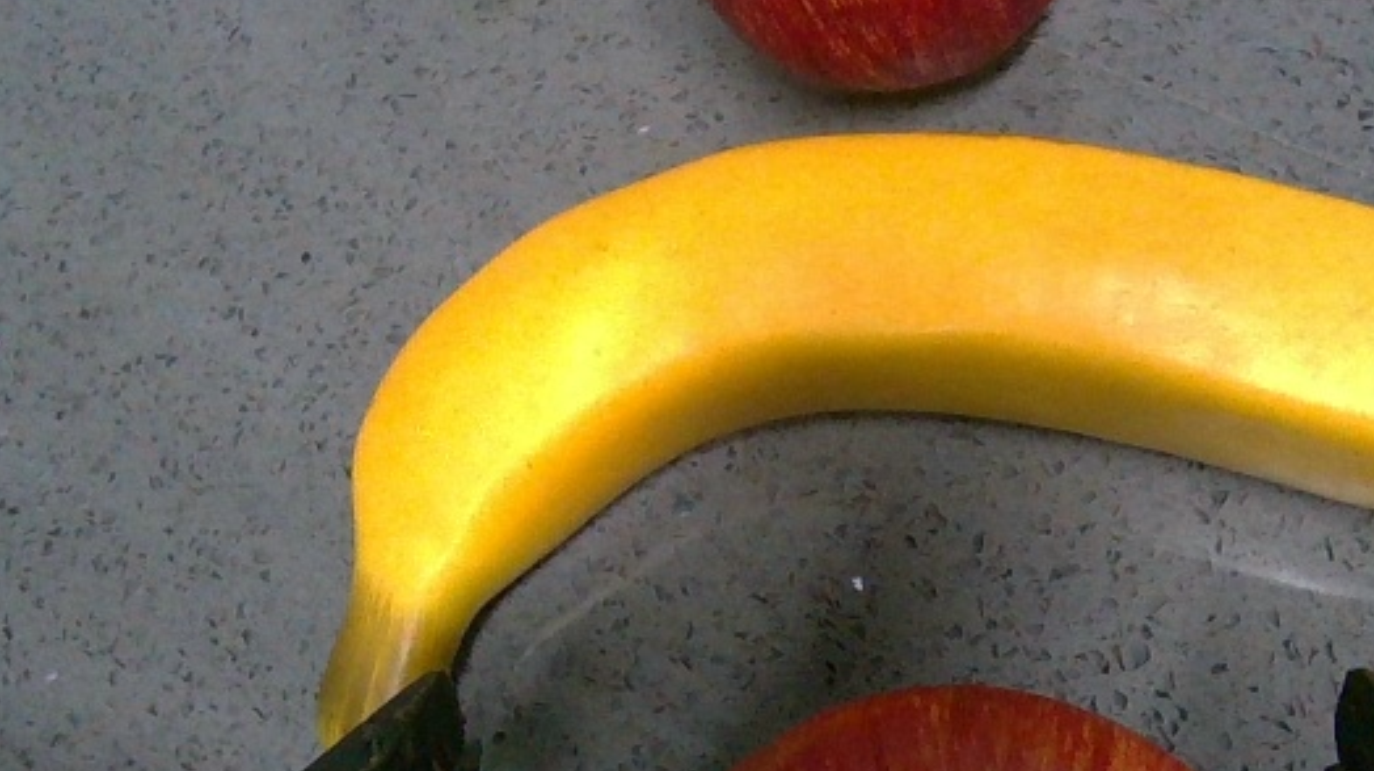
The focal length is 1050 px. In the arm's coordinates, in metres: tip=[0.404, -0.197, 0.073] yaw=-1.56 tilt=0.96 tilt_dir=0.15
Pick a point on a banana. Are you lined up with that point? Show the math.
Banana: at (1320, 344)
Where the gripper would land, going straight down: (877, 687)
Gap right in the picture: about 0.055 m
Gap up in the picture: about 0.046 m
Picture right, in the arm's axes = (cos(yaw), sin(yaw)) = (cos(-1.56), sin(-1.56)) = (0.011, -1.000)
Picture up, in the arm's axes = (-sin(yaw), cos(yaw)) = (1.000, 0.011)
Move = gap right * picture right + gap up * picture up = 0.055 * (0.011, -1.000) + 0.046 * (1.000, 0.011) = (0.047, -0.054) m
Target = tip + move = (0.404, -0.197) + (0.047, -0.054) = (0.451, -0.251) m
Length of the move = sqrt(0.047^2 + (-0.054)^2) = 0.072 m
Lined up (within 0.02 m)? 0.072 >= 0.02, so no
